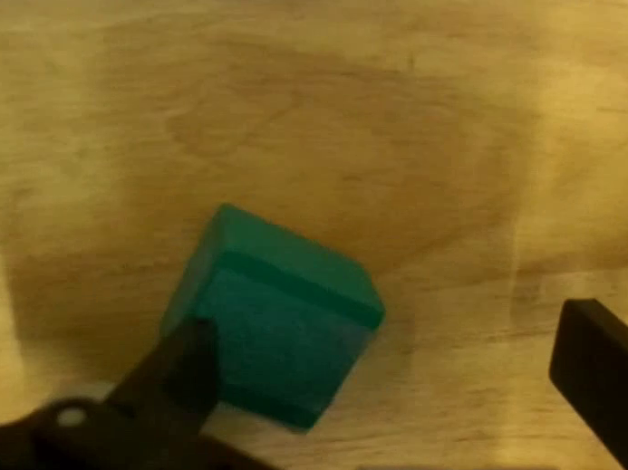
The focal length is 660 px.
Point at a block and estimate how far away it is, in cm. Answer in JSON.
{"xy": [285, 295], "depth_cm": 14.1}
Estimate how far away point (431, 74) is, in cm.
15.4
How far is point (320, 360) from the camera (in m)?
0.148
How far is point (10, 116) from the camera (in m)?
0.147
